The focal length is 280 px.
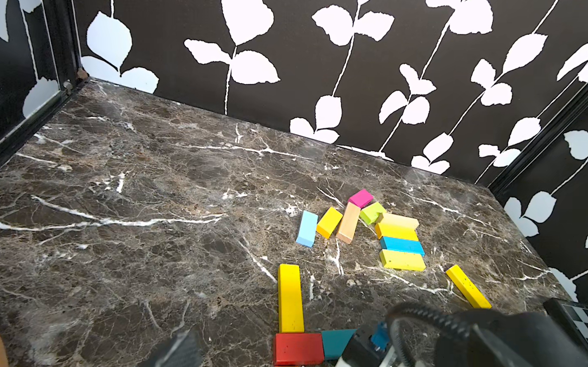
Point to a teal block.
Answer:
[336, 343]

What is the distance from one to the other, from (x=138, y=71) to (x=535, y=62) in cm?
94.9

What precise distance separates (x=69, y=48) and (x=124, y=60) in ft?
0.27

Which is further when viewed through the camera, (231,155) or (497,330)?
(231,155)

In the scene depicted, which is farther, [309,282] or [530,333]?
[309,282]

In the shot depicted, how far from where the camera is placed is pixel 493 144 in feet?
2.63

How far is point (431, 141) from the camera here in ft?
2.57

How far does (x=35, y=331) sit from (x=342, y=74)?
0.63 m

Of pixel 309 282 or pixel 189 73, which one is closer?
pixel 309 282

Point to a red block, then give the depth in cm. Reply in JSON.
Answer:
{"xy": [298, 349], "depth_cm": 33.4}

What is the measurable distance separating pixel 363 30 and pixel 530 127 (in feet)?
2.01

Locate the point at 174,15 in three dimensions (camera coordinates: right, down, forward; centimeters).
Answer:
(-22.5, -30.3, 56.8)

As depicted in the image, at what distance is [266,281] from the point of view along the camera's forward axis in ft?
1.32

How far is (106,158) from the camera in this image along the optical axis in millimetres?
469

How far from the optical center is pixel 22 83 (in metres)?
0.52

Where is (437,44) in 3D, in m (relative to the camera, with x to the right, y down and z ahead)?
(0.338, -0.307, 0.617)

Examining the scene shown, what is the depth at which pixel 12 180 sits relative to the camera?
1.309 feet

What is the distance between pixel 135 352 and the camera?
0.30m

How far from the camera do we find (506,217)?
30.30 inches
